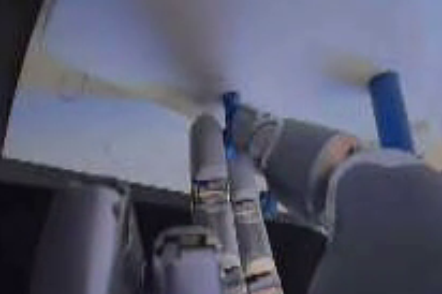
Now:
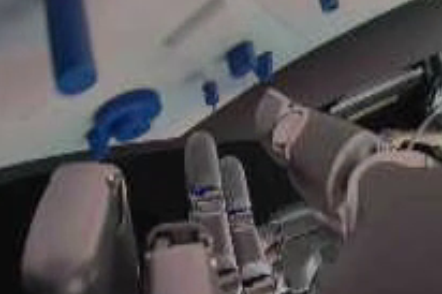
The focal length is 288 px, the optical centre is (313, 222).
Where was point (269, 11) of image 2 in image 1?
out of view
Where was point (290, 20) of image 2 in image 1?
out of view
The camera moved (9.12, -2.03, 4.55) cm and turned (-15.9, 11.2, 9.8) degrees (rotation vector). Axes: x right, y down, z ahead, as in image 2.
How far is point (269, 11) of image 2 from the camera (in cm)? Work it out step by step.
Match in image 1: out of view, so can't triangulate
Estimated depth ≈ 18.6 cm
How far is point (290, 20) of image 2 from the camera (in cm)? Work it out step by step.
Match in image 1: out of view, so can't triangulate
Estimated depth ≈ 21.2 cm
